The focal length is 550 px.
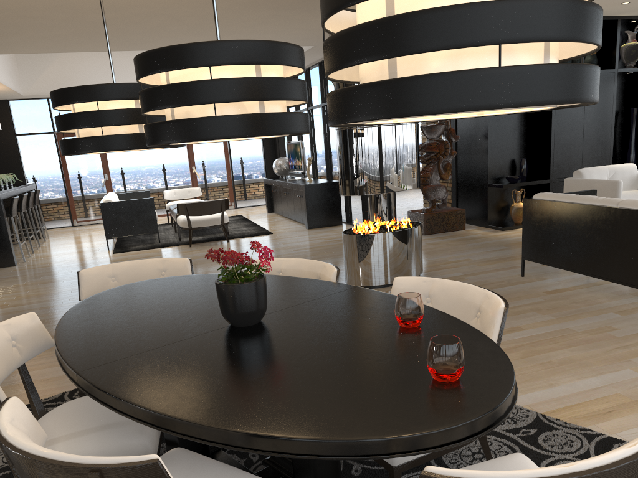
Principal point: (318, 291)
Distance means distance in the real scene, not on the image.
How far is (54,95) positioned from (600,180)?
18.8 feet

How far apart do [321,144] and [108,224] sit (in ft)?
13.5

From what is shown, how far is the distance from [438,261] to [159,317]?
14.7 ft

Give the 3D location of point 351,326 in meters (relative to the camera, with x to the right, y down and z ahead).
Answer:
(0.11, 0.12, 1.89)

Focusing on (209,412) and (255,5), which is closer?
(209,412)

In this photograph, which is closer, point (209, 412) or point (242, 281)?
point (209, 412)

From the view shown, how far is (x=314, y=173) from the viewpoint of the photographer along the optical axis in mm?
10886

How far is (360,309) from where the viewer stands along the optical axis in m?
2.07

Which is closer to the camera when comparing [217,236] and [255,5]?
[255,5]

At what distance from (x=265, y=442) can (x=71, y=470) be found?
40cm

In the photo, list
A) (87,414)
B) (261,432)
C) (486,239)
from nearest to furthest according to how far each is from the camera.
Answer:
(261,432)
(87,414)
(486,239)

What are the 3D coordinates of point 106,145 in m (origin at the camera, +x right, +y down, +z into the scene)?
(-0.86, -0.59, 2.23)

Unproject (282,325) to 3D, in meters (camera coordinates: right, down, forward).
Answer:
(-0.13, 0.12, 1.96)

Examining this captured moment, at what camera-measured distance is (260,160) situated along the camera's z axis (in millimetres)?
13301

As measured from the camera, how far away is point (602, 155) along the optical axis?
7919 mm

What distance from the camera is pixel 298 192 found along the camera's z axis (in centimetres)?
969

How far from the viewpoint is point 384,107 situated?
958mm

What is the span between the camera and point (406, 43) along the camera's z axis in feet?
2.97

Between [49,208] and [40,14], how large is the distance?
775 cm

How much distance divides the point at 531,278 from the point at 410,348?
3.94 meters

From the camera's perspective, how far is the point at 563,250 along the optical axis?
468cm

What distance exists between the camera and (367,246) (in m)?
5.13

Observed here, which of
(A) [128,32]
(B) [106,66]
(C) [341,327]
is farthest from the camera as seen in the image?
(B) [106,66]
